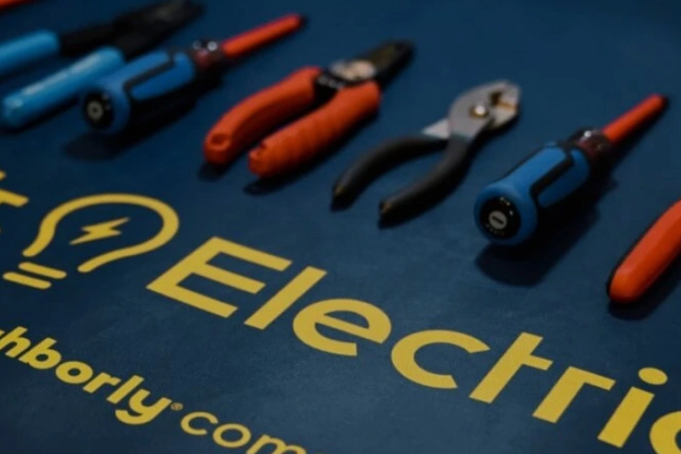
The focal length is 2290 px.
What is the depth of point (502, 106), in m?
1.83
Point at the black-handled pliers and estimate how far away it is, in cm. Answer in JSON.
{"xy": [433, 138], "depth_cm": 176.5}
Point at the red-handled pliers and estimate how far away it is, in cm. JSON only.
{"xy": [298, 97], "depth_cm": 180.6}
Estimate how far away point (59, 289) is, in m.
1.58
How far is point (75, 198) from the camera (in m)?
1.71
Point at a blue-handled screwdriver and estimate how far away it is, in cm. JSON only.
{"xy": [171, 76], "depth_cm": 181.9}
